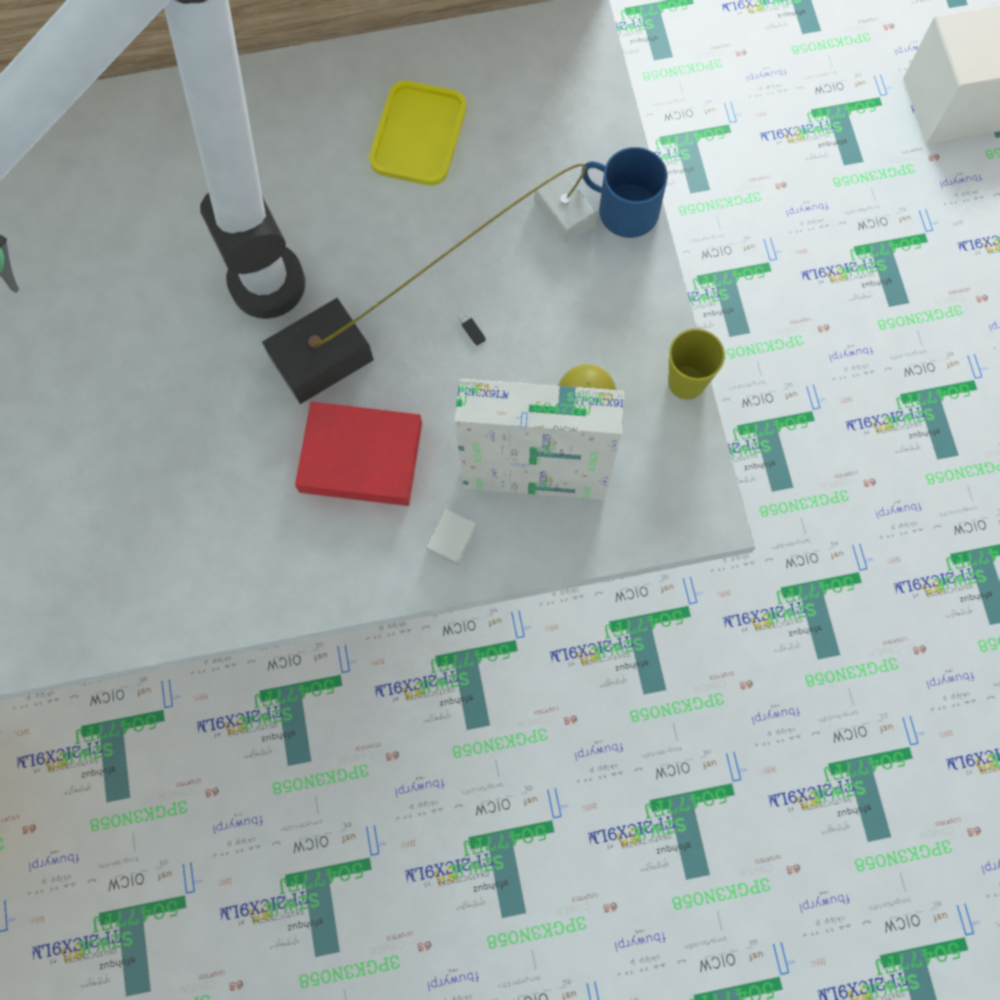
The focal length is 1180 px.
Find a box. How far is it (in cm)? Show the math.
Location: (451, 537)
Opposite edges: (441, 557), (461, 517)
Size in pixels = √((461 - 441)² + (557 - 517)²) = 45 px
Physical size ≈ 6.2 cm
Distance from the camera = focal length · physical size / size in pixels = 1180 · 6.2 / 45 = 162.6 cm
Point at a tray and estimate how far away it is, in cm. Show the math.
Location: (418, 133)
Opposite edges: (380, 121), (456, 144)
Size in pixels = √((456 - 380)² + (144 - 121)²) = 79 px
Physical size ≈ 12.8 cm
Distance from the camera = focal length · physical size / size in pixels = 1180 · 12.8 / 79 = 191.2 cm
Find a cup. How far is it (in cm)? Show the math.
Location: (694, 362)
Opposite edges: (694, 397), (698, 329)
Size in pixels = √((698 - 694)² + (397 - 329)²) = 68 px
Physical size ≈ 9.4 cm
Distance from the camera = focal length · physical size / size in pixels = 1180 · 9.4 / 68 = 163.1 cm
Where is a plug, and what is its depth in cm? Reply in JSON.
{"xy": [472, 329], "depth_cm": 172.0}
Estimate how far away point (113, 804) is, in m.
2.410
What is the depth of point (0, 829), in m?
2.398
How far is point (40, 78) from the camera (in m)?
1.147
